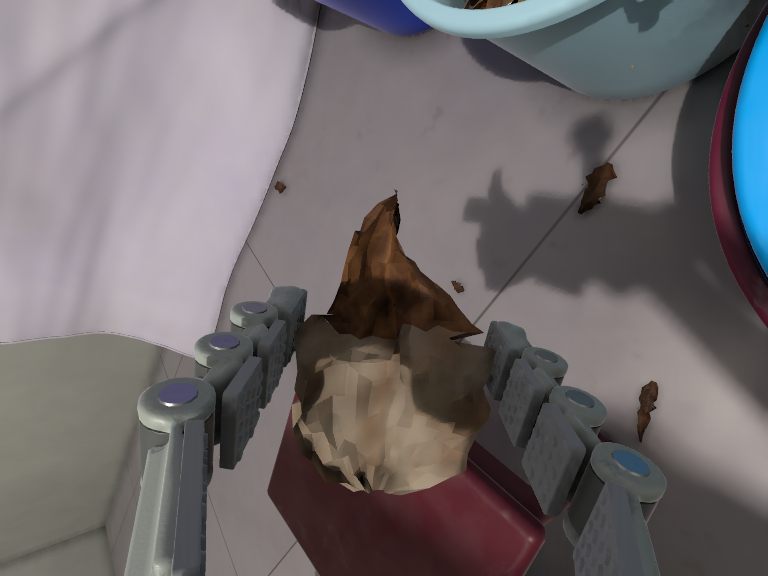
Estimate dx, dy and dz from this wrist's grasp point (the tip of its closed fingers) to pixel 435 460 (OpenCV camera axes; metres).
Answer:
(0.015, 0.044, 0.003)

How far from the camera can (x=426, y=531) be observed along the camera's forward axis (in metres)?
0.30

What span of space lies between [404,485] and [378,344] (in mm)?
56

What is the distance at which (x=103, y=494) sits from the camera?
62.64 inches

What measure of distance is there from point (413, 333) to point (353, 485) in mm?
71

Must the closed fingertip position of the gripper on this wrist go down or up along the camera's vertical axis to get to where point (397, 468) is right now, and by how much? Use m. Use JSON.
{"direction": "down", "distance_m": 0.052}

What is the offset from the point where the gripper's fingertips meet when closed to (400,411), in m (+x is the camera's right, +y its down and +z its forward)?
(0.002, 0.027, 0.010)

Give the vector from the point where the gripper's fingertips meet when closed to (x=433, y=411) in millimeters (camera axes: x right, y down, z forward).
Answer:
(14, 24, 0)

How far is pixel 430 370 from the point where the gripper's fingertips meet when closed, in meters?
0.01

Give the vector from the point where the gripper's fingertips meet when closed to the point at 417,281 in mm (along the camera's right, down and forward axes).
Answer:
(9, -25, 15)

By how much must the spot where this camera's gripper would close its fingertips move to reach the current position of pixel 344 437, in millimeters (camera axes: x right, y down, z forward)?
(-20, 38, 12)

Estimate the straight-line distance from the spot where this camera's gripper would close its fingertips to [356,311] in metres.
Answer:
0.03

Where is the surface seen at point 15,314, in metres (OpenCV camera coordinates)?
(-0.728, 0.052, 0.787)

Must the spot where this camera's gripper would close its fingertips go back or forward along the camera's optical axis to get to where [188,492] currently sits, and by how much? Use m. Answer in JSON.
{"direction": "back", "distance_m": 0.083}

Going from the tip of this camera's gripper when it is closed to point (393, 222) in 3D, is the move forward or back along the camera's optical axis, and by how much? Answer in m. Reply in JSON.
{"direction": "forward", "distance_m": 0.023}

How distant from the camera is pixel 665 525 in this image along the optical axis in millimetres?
348

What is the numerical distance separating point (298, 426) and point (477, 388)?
0.227 feet

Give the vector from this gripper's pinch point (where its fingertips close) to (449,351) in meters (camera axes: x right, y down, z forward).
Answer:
(0.020, 0.001, -0.001)

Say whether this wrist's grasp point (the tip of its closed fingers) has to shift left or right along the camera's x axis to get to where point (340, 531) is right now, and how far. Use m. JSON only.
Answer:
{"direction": "left", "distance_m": 0.045}

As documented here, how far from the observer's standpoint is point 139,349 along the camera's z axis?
1.18m
